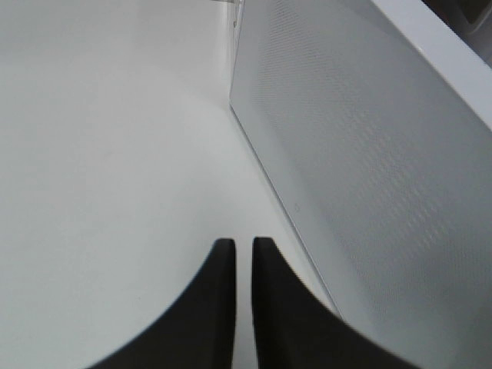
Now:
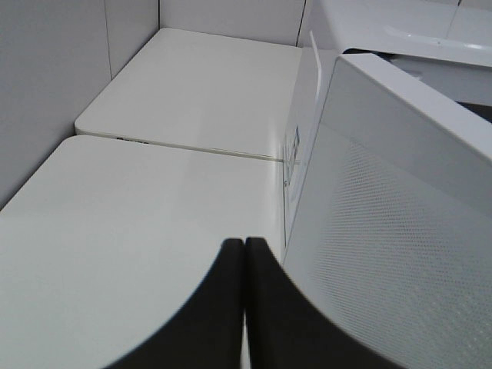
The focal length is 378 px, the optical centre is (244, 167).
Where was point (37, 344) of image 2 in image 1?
[30, 163]
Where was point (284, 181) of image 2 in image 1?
[234, 22]
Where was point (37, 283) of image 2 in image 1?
[17, 118]
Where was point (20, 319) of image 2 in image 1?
[10, 146]
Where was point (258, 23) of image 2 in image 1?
out of view
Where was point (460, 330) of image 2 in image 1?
[337, 115]
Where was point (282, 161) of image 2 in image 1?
[232, 1]
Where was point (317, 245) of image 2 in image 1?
[253, 72]
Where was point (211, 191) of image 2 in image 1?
[163, 33]
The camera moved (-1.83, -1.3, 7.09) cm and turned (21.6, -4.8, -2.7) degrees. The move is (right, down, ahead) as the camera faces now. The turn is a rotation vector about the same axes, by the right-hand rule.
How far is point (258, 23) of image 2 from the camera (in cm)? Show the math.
Match in image 1: out of view, so can't triangulate
Depth by eye ≈ 99.9 cm
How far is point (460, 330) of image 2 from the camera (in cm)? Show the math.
Match in image 1: (337, 115)
Lens distortion: small
Without the rotation = (337, 115) rotated by (-21.6, 4.8, 2.7) degrees = (373, 266)
Disparity in x = 373 - 460 = -87 px
Pixels from centre = 373 - 244 = 129 px
Depth = (focal length · move right - pixels from centre · move ahead) / disparity = (378 · (-1.83) - 129 · 7.09) / (-87) = (-691.74 - 914.61) / (-87) = -1606.35 / (-87) = 18.5 cm
